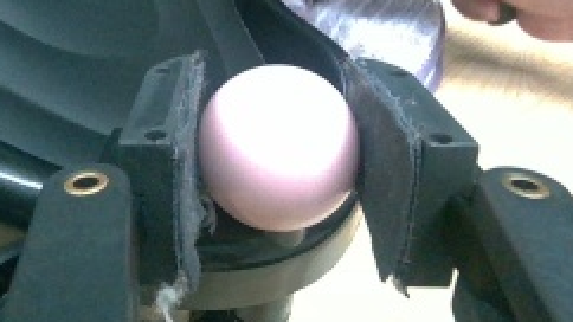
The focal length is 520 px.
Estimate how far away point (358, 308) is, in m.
0.210
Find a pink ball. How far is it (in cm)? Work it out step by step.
Position in the image: (278, 126)
Edge pixels: (279, 65), (279, 230)
Span in pixels = 230 − 65 = 165 px
Real span ≈ 3.1 cm
Depth = focal length × real span ÷ span in pixels = 520 × 3.1 ÷ 165 = 9.8 cm
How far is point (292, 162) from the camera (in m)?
0.089
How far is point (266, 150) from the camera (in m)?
0.089
